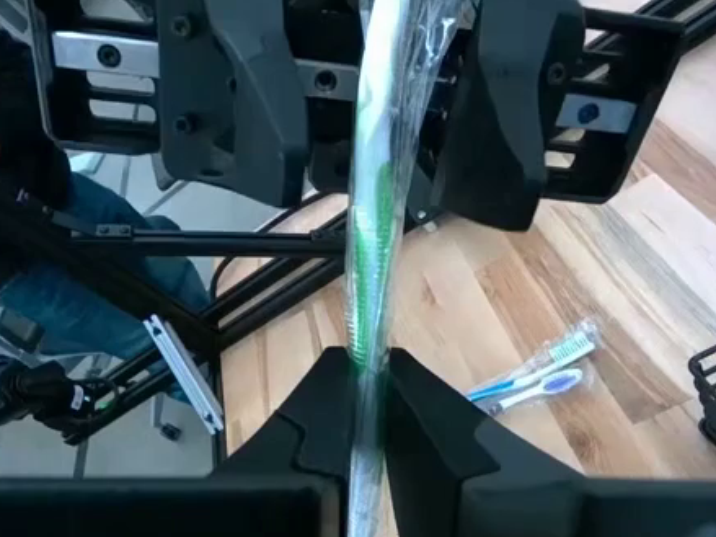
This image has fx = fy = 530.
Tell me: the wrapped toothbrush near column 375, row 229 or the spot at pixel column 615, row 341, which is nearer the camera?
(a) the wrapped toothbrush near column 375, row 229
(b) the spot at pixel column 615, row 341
a
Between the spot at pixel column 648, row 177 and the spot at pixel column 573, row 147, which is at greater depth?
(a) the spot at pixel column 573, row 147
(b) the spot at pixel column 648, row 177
b
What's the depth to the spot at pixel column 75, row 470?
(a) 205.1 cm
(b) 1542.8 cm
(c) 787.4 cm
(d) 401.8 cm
a
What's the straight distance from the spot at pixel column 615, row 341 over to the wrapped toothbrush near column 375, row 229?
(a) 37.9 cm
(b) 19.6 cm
a
